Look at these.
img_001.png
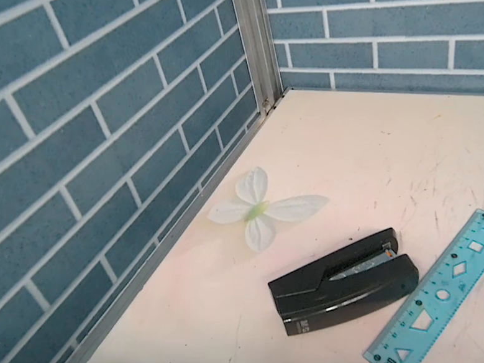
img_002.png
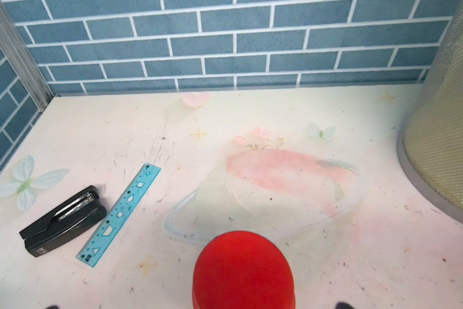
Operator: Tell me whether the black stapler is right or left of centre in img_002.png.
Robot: left
